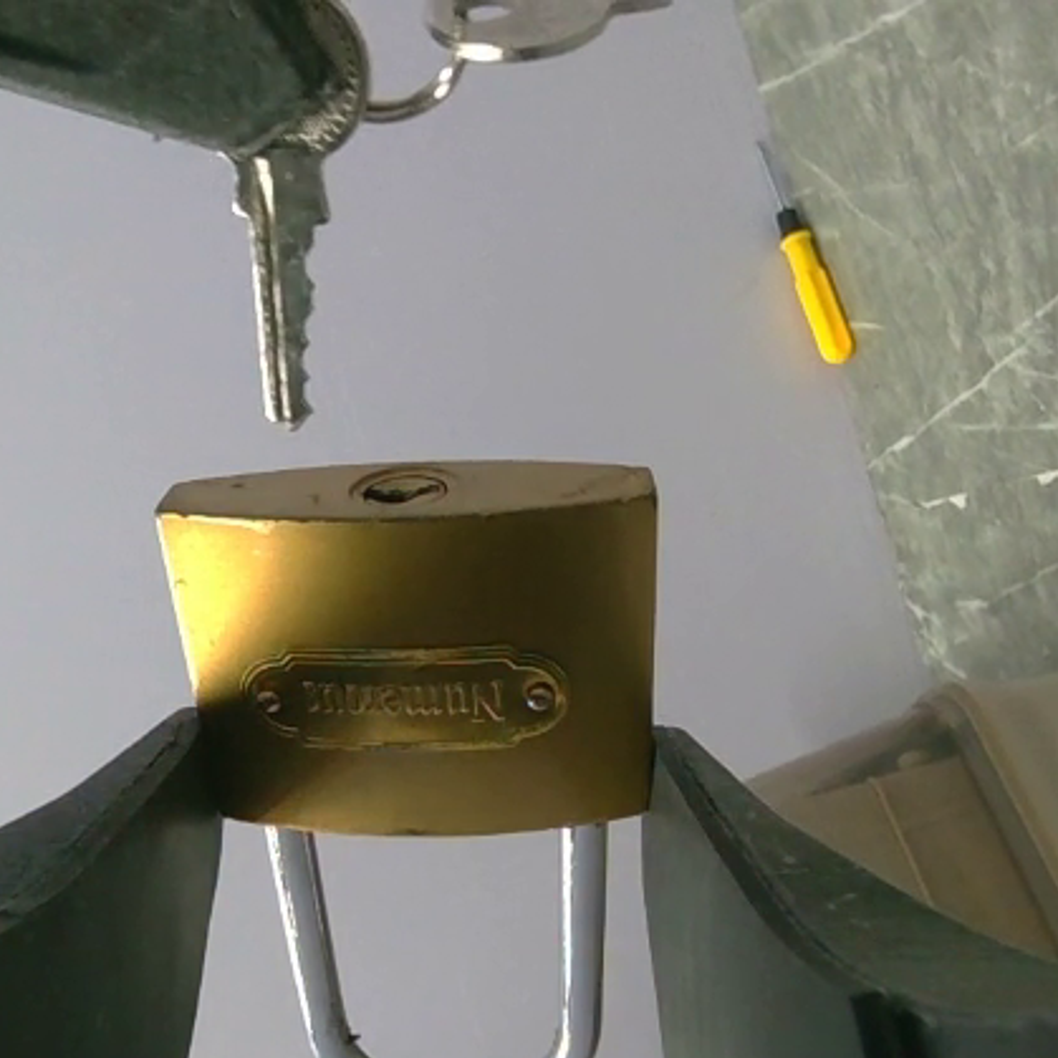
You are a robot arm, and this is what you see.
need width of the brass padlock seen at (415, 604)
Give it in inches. I'd estimate 2.2 inches.
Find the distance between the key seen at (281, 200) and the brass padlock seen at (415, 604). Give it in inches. approx 1.8 inches
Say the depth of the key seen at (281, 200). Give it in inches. 4.4 inches, roughly.
